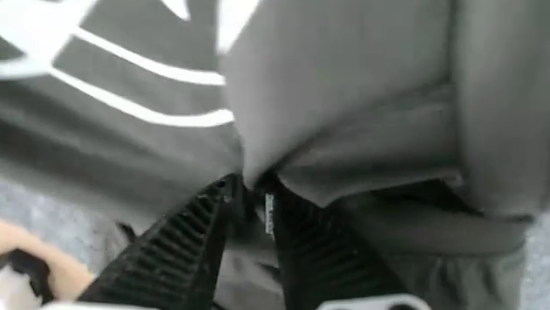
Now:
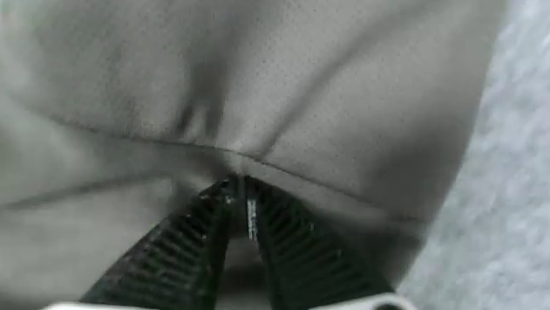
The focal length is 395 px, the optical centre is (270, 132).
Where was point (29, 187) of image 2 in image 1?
out of view
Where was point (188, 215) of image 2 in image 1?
on the gripper
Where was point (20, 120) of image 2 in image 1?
out of view
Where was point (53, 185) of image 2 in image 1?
out of view
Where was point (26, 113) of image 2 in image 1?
out of view
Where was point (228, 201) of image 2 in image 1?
moved
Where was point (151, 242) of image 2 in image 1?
on the gripper
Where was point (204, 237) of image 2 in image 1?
on the gripper
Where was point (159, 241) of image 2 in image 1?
on the gripper
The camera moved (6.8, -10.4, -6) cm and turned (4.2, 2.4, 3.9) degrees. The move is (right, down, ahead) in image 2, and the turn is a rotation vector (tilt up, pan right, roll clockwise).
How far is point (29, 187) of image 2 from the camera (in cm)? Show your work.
Same point in image 1: out of view, so can't triangulate
Depth by eye ≈ 11.9 cm
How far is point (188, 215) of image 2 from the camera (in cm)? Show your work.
Same point in image 1: it moves with the camera, so can't triangulate
Depth by eye ≈ 10.8 cm
